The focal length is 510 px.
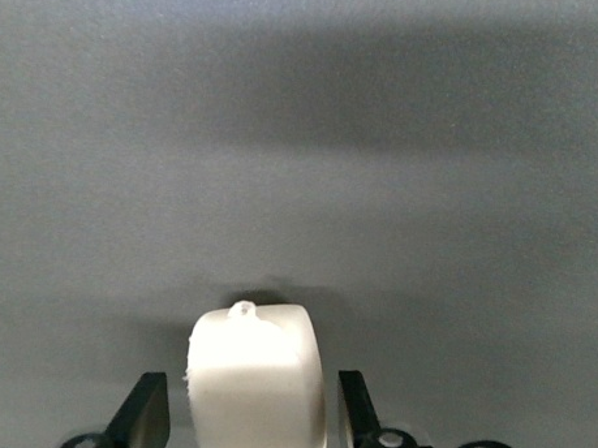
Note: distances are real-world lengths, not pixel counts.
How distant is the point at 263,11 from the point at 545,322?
124mm

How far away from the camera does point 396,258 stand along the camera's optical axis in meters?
0.151

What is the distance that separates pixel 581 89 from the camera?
129 millimetres

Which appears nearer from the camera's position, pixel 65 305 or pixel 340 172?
pixel 340 172

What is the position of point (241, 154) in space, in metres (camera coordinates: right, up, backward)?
(-0.016, 0.019, -0.140)

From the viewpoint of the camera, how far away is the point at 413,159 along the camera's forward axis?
0.138 meters

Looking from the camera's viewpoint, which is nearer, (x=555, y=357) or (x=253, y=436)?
(x=253, y=436)

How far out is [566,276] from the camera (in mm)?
152

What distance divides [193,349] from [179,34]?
8.2cm

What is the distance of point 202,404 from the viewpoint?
0.432ft

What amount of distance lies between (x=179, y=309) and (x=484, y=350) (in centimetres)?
10.0

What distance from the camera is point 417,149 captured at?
13.7cm

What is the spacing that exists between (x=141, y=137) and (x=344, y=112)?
5.6cm

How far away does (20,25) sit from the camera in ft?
0.418

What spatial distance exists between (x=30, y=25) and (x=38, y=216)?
55 mm

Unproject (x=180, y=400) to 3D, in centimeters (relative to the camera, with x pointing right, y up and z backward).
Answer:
(-4.3, -6.4, -18.0)

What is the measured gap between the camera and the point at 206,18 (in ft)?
0.411

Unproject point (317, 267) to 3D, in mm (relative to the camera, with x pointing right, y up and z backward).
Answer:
(5, -13, -154)

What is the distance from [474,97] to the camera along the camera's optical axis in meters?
0.131

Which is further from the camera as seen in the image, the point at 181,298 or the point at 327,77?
the point at 181,298

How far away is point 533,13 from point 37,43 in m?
0.125
